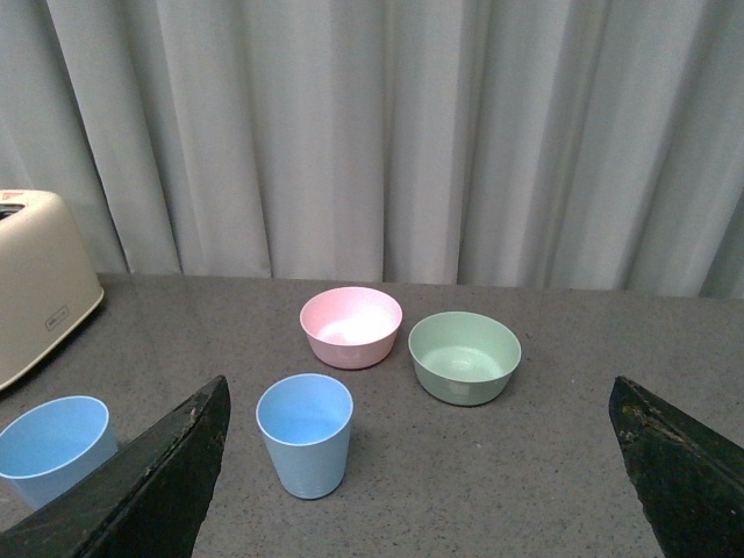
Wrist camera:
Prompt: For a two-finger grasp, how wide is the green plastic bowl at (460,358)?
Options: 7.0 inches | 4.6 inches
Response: 4.6 inches

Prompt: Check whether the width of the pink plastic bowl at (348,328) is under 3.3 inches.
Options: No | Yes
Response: No

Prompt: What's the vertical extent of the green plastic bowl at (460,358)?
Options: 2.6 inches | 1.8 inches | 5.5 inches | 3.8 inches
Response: 1.8 inches

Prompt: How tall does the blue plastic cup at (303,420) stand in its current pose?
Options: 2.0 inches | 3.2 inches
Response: 3.2 inches

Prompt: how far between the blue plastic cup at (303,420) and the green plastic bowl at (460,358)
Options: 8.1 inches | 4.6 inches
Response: 8.1 inches

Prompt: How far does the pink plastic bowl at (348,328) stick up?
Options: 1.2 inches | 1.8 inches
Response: 1.8 inches

